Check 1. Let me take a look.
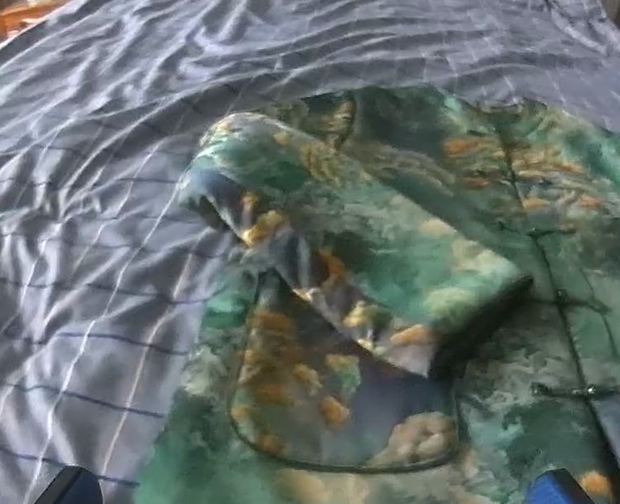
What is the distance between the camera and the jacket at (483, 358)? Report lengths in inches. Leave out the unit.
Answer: 12.9
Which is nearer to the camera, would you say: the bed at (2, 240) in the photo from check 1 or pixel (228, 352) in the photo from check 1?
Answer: pixel (228, 352) in the photo from check 1
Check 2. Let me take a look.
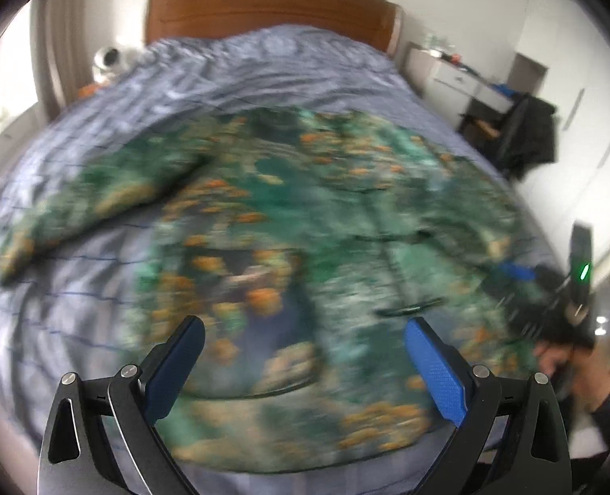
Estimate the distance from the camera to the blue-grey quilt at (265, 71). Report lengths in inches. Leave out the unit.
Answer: 32.4
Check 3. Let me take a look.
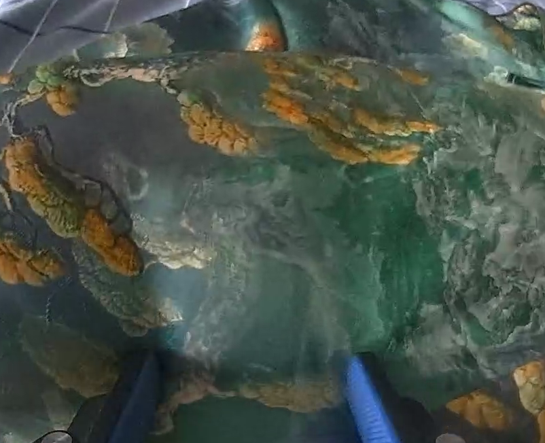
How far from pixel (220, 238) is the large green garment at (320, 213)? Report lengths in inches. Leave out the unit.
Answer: 1.2
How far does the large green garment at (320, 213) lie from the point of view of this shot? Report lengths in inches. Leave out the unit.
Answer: 4.7
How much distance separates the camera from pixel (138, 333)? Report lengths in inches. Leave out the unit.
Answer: 4.0
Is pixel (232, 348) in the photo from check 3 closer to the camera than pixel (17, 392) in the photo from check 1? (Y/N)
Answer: Y
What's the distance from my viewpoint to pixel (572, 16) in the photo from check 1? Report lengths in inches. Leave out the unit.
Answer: 48.5
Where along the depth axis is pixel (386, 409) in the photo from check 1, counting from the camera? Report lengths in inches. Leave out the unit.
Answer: 11.5
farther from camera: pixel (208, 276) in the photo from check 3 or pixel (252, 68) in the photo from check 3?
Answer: pixel (252, 68) in the photo from check 3
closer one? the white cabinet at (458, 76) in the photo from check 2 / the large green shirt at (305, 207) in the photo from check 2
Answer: large green shirt
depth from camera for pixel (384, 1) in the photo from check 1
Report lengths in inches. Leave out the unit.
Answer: 47.0
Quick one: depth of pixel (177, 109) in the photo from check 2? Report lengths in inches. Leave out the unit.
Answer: 18.8
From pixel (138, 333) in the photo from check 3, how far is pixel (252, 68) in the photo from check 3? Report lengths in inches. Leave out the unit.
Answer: 3.8
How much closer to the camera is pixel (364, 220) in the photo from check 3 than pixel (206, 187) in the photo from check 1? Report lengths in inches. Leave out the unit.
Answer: 9.9
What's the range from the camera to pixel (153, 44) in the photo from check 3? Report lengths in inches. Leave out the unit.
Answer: 7.0
